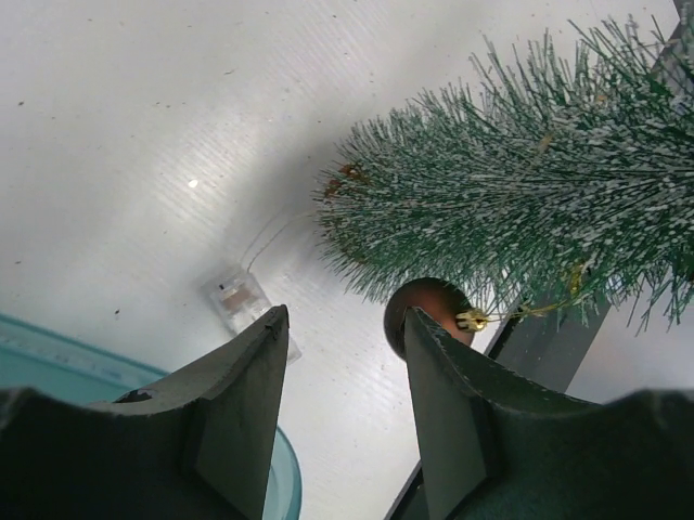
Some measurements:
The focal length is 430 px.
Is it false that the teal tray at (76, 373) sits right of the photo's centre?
yes

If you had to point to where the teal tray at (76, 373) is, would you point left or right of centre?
left

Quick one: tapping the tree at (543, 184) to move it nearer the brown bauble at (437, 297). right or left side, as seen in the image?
right

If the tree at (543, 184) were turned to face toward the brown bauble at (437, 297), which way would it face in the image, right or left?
left

